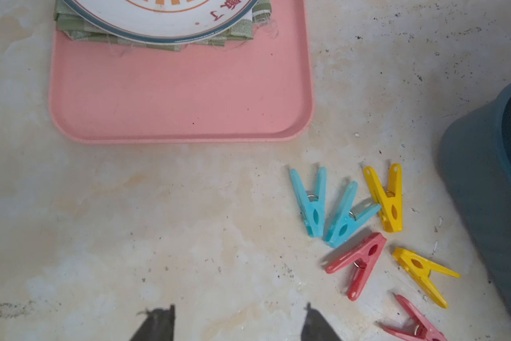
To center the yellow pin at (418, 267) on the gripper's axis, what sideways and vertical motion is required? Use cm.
15.9 centimetres right and 8.7 centimetres down
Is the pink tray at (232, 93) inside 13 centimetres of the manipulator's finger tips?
no
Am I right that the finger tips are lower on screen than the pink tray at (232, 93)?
yes
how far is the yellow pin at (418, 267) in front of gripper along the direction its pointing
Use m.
~0.102 metres
